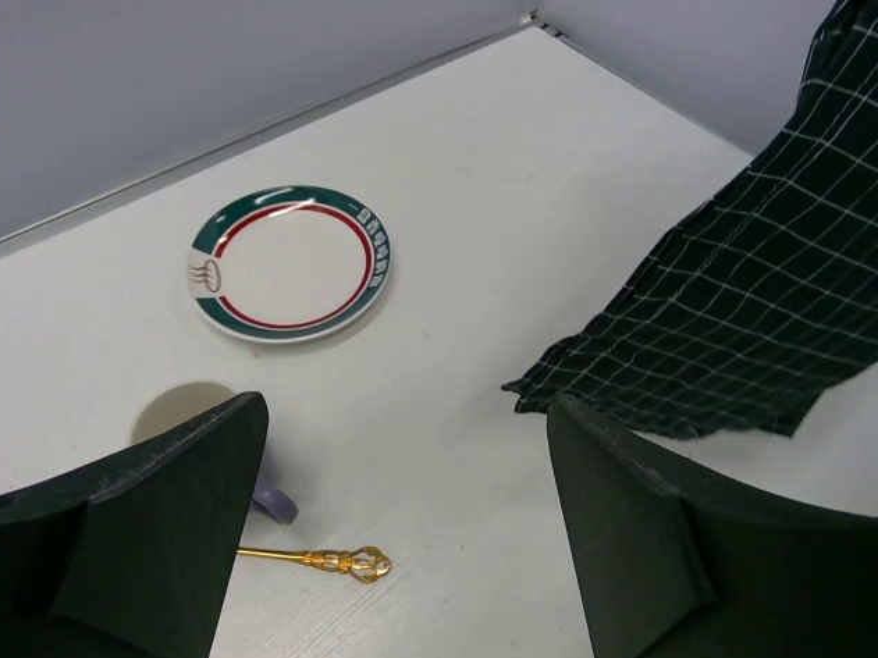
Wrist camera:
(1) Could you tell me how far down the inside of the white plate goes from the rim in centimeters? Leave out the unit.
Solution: 1.7
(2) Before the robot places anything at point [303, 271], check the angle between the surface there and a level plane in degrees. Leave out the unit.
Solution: 1
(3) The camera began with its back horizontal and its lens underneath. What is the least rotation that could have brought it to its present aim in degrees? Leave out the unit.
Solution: 34
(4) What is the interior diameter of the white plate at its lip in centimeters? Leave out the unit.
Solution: 18.4
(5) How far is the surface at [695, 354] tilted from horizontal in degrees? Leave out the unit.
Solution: 82
